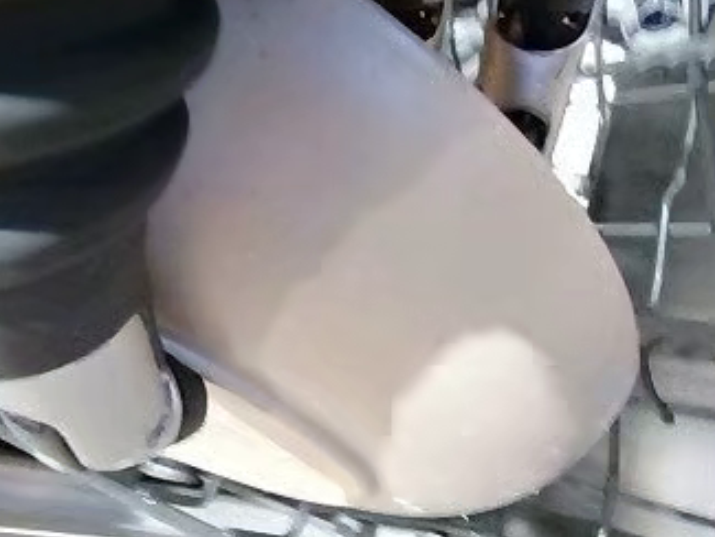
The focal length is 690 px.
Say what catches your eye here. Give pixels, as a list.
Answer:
- plate (390, 307)

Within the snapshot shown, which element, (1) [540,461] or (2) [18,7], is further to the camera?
(1) [540,461]

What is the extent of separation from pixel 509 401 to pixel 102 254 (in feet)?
0.239

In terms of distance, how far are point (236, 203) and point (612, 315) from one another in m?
0.063

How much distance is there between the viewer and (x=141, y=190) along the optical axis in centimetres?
6.5

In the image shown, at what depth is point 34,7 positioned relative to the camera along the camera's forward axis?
0.167 feet

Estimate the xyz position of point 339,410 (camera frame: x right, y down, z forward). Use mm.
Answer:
(-3, 23, 114)

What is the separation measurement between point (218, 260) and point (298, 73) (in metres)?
0.027

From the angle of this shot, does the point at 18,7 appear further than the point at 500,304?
No

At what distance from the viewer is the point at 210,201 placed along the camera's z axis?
0.096m

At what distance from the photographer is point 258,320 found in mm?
103

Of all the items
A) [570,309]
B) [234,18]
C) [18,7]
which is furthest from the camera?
[570,309]

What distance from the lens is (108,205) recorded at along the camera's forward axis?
6.2cm

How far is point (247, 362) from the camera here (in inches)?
4.18

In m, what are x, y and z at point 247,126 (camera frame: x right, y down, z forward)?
(-0.014, -0.018, 0.093)

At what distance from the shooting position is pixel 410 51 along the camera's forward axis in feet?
0.287

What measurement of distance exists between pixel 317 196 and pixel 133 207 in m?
0.036

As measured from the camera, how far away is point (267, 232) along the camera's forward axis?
0.323ft
